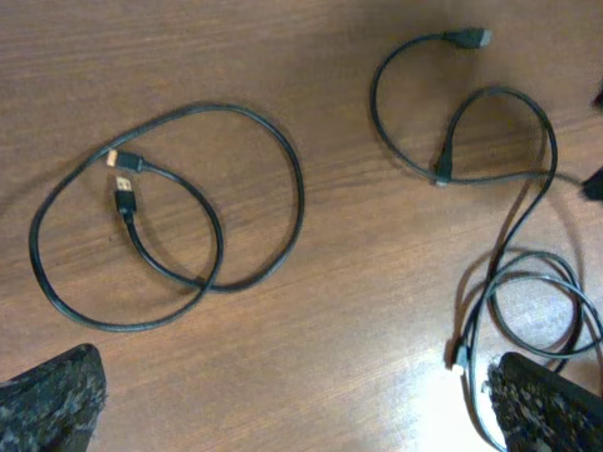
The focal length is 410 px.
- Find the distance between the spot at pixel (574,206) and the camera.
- approximately 440 mm
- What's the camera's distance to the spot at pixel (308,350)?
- approximately 359 mm
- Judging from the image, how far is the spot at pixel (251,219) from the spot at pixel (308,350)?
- approximately 127 mm
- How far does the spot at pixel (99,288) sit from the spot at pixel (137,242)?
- approximately 48 mm
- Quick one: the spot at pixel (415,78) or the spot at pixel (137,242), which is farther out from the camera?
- the spot at pixel (415,78)
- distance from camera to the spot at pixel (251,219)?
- approximately 368 mm
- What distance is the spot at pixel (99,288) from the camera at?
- approximately 334 mm
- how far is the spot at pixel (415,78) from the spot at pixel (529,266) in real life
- approximately 229 mm
